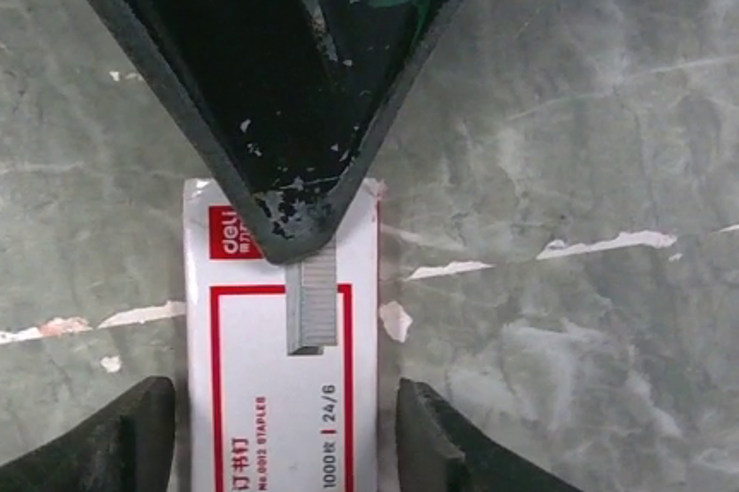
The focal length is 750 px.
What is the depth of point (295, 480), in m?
0.15
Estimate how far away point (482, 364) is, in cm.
16.1
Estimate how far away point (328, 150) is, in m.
0.12
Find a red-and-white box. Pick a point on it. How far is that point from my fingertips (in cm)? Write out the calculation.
Where the fingertips would meet: pixel (283, 398), depth ≈ 14.9 cm
Red-and-white box: pixel (285, 407), depth ≈ 14.6 cm
Ahead = object depth - fingertip depth = 14.6 - 14.9 = -0.3 cm
Right of the fingertips ≈ 0.1 cm
Down from the fingertips ≈ 0.1 cm
Distance = sqrt(ahead^2 + right^2 + down^2) = sqrt((-0.3)^2 + 0.1^2 + 0.1^2) = 0.3 cm
